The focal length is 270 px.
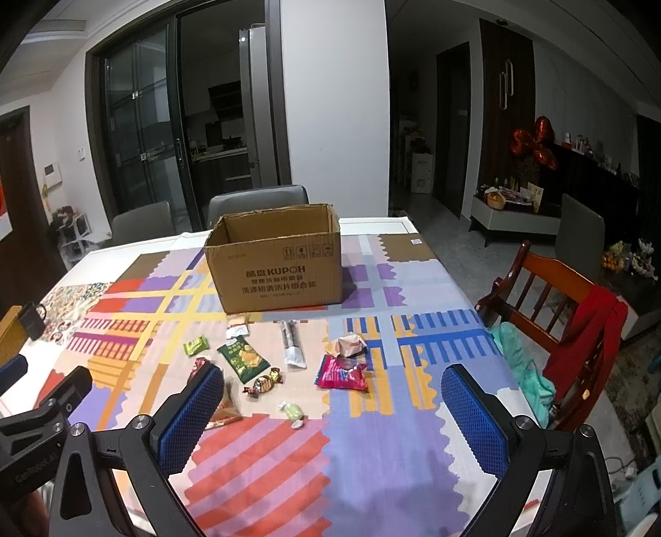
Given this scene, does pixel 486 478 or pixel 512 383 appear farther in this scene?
pixel 512 383

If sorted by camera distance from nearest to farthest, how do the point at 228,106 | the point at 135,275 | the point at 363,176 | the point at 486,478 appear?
1. the point at 486,478
2. the point at 135,275
3. the point at 363,176
4. the point at 228,106

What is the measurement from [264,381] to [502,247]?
262.3cm

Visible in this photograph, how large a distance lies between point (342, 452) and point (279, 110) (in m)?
1.581

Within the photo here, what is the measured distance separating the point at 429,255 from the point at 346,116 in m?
1.107

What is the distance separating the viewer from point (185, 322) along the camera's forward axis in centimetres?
47.7

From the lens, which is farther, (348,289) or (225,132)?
(225,132)

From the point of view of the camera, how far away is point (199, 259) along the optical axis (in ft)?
2.309

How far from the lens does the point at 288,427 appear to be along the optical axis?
29.6cm

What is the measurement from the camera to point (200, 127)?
328.8 cm

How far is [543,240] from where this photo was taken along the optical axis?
2219 mm

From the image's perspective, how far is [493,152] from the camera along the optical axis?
6.760ft

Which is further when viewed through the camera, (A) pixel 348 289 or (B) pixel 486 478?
(A) pixel 348 289

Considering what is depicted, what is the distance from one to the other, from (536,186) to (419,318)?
2.581 m

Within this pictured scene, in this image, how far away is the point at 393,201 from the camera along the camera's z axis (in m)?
3.206

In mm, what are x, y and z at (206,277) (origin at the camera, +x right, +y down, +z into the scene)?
(-314, 19, 619)

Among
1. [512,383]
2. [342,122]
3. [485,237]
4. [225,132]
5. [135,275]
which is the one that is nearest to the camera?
[512,383]

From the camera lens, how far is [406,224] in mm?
837

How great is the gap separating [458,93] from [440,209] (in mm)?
1522

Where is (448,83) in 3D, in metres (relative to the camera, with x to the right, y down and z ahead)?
(1.479, -2.397, 2.518)

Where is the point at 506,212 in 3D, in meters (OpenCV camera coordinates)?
(1.589, -0.533, 1.985)

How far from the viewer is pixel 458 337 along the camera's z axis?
412 millimetres

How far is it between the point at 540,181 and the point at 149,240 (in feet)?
10.469
